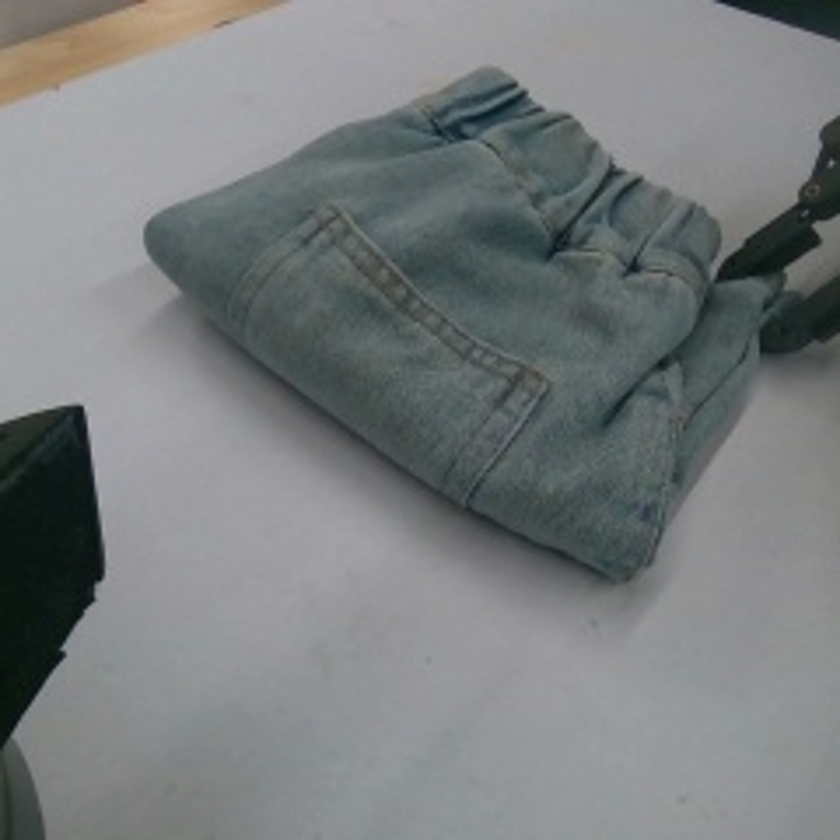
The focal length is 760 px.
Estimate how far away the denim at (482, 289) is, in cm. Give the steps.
Physical span ≈ 17.6 cm
Endpoints: (292, 156), (708, 446)
Apparent span = √((708 - 292)² + (446 - 156)²) = 507 px
Distance from the camera = focal length · physical span / apparent span = 760 · 17.6 / 507 = 26.4 cm
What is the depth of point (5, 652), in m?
0.072
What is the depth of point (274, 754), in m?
0.191
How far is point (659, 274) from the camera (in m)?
0.251
